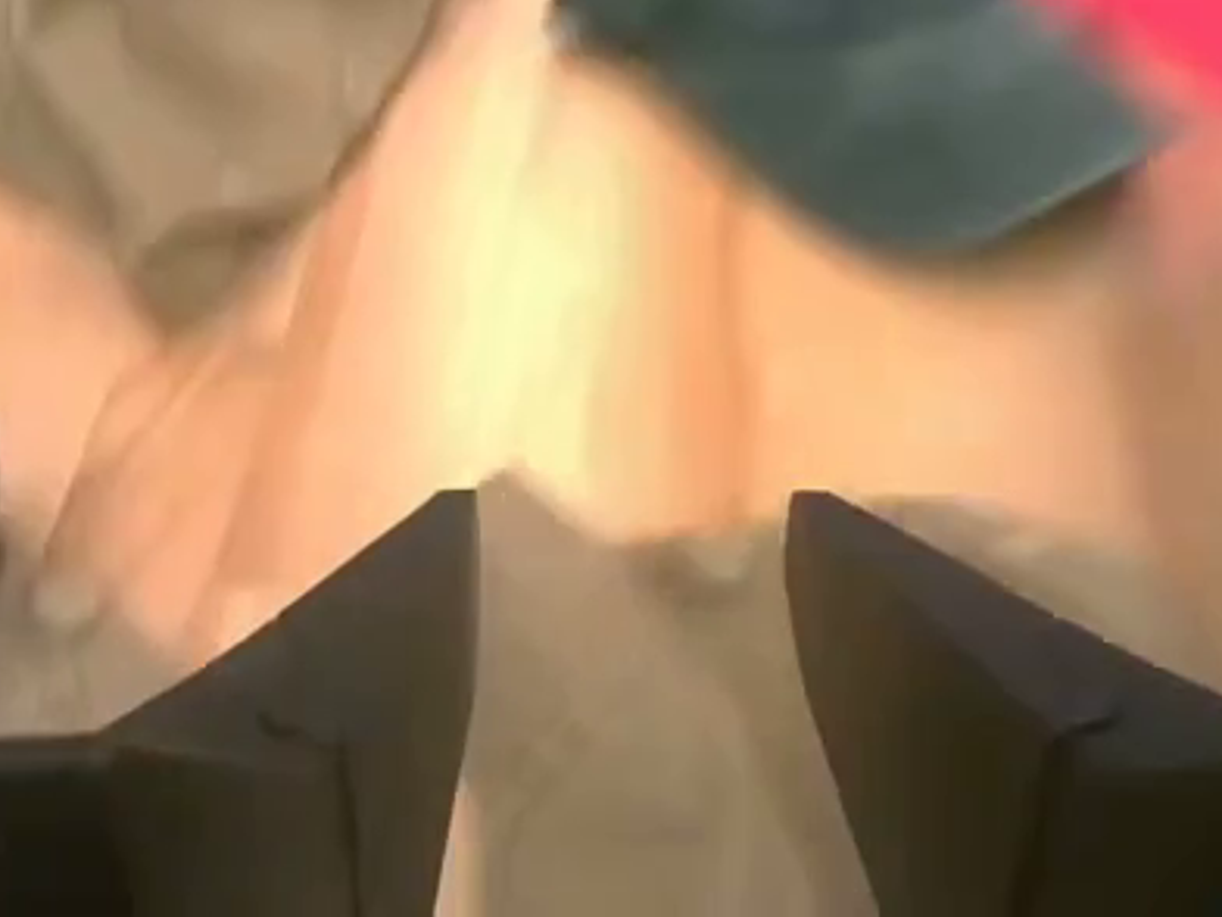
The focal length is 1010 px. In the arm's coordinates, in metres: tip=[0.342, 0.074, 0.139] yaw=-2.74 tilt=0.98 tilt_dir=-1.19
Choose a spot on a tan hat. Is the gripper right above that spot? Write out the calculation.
Tan hat: at (618, 700)
Spot straight below the gripper: (578, 820)
Gap right in the image ≈ 0.009 m
Gap up in the image ≈ 0.023 m
Image right, in the arm's axes = (cos(yaw), sin(yaw)) = (cos(-2.74), sin(-2.74)) = (-0.920, -0.391)
Image up, in the arm's axes = (-sin(yaw), cos(yaw)) = (0.391, -0.920)
Move = gap right * image right + gap up * image up = 0.009 * (-0.920, -0.391) + 0.023 * (0.391, -0.920) = (0.001, -0.025) m
Target = tip + move = (0.342, 0.074) + (0.001, -0.025) = (0.343, 0.049) m
Length of the move = sqrt(0.001^2 + (-0.025)^2) = 0.025 m
Lined up (within 0.02 m)? 0.025 >= 0.02, so no
